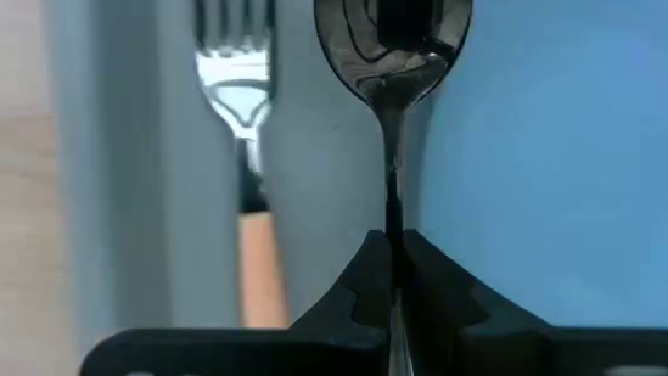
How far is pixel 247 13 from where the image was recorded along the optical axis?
0.357ft

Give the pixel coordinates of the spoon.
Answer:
(393, 31)

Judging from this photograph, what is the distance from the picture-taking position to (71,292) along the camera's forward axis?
120 mm

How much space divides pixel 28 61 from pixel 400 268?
112 mm

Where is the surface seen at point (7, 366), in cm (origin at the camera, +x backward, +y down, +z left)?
(-11.9, 5.2, 9.5)

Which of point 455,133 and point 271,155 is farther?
point 455,133

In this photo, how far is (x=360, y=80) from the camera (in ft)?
0.342

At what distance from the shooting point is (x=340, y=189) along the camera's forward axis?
12.6 centimetres

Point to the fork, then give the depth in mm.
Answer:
(236,79), 112 mm

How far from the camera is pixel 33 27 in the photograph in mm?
107

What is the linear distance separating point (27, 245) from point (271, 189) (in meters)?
0.070

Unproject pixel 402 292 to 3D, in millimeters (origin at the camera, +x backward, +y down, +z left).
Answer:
(-87, 23, -15)

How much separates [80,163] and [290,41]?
0.066 m

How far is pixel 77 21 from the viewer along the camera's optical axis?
0.335ft

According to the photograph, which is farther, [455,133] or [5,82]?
[455,133]

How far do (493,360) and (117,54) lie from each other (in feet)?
0.357

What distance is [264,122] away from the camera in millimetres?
117

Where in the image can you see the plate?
(579, 140)

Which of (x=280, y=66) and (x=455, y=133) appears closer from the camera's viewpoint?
(x=280, y=66)

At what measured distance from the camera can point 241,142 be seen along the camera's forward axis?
0.117m
